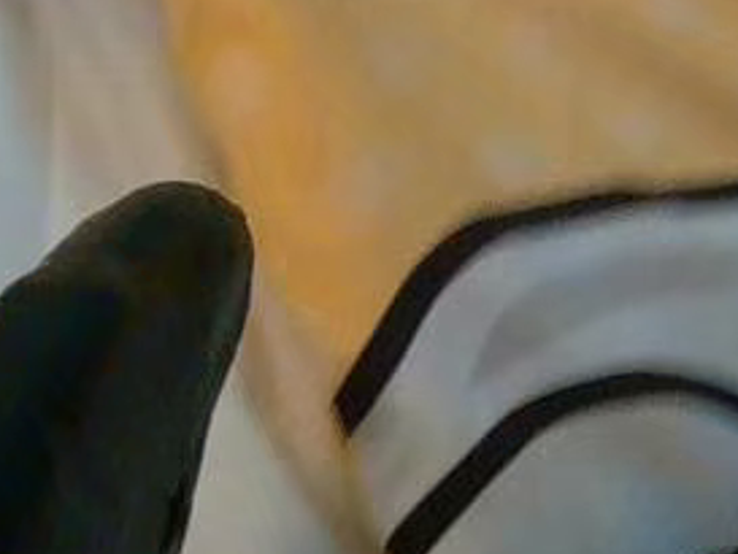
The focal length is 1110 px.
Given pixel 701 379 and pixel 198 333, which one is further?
pixel 701 379

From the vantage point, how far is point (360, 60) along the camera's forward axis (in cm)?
18.8

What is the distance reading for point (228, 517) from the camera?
0.170m

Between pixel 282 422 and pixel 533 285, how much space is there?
4.6cm

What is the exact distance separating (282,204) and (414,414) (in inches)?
1.55

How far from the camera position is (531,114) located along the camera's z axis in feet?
0.626

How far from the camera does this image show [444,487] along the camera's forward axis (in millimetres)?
172

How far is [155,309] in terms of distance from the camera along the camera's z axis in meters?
0.084

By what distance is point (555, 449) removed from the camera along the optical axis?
178 mm

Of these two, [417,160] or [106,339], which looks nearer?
[106,339]

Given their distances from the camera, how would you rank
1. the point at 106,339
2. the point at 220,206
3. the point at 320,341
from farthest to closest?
the point at 320,341, the point at 220,206, the point at 106,339

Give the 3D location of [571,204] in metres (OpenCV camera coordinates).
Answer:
(0.035, -0.012, 0.186)

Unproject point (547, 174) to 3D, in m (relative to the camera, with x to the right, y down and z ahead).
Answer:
(0.031, -0.018, 0.188)

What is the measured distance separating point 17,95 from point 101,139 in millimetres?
17

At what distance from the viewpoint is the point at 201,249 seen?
0.318 feet

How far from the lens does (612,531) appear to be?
0.594ft

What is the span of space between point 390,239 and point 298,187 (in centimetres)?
1.7

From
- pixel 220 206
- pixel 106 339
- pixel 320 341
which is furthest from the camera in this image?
pixel 320 341

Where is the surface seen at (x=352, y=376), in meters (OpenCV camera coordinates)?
(-0.002, 0.015, 0.172)

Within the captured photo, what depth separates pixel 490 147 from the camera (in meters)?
0.188

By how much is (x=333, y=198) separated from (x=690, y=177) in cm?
6.6

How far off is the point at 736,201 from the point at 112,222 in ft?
0.443

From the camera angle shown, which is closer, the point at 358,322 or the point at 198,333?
the point at 198,333
